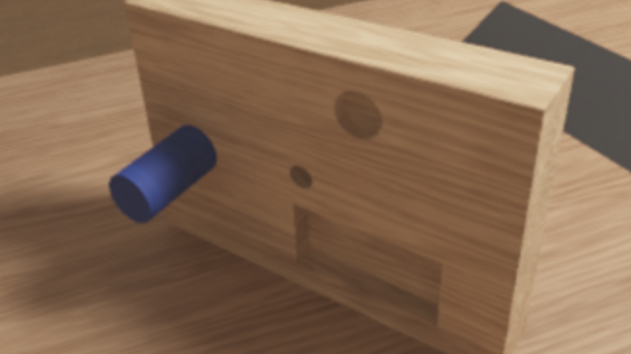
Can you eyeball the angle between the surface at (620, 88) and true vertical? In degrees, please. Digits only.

56

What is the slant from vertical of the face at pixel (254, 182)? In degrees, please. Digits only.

0

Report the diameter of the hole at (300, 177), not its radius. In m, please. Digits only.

0.010

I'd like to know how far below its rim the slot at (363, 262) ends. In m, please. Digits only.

0.010

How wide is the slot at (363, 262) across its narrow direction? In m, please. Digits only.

0.032

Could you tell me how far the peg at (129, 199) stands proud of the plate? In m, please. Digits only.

0.040

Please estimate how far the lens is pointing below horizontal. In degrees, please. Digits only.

38

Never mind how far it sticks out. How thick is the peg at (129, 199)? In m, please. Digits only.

0.022

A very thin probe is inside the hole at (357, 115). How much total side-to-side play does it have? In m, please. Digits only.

0.018

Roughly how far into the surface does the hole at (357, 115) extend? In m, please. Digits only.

0.006

